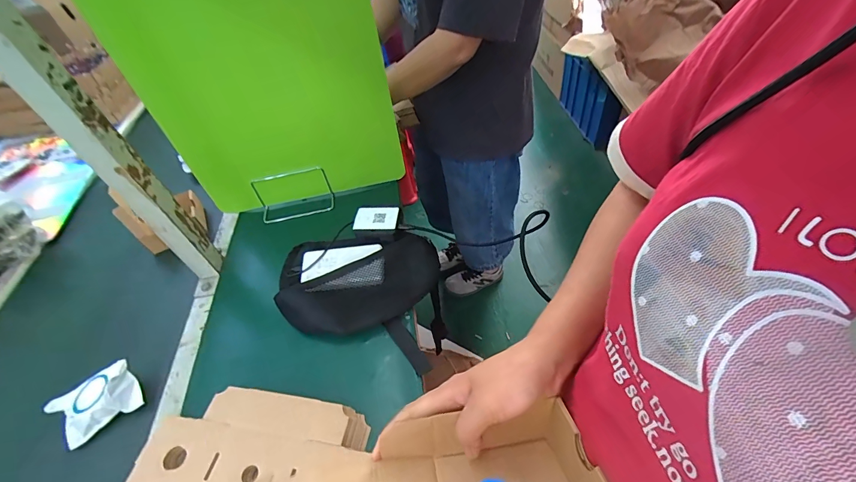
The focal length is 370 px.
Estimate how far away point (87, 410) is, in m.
0.537
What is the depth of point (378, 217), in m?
0.683
